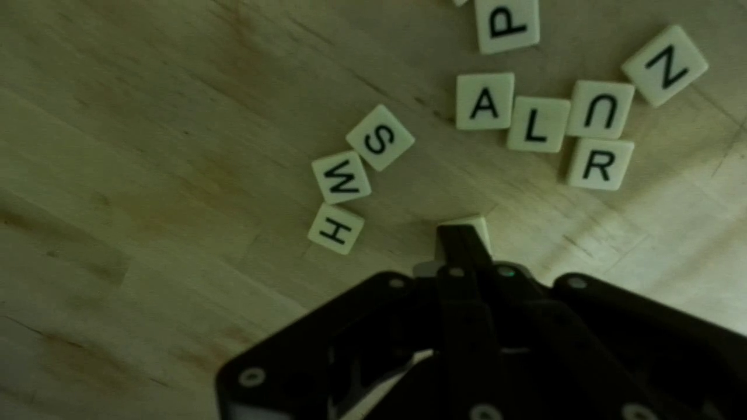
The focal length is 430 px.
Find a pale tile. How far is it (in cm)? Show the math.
Location: (540, 112)
Edge pixels: (512, 122), (566, 127)
Span in the image = √((566 - 512)² + (127 - 122)²) = 54 px
True span ≈ 1.9 cm
Depth = focal length × true span / span in the image = 430 × 1.9 / 54 = 15.1 cm
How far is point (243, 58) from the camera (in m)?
0.15
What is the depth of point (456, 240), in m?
0.15
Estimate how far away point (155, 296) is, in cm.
20.7
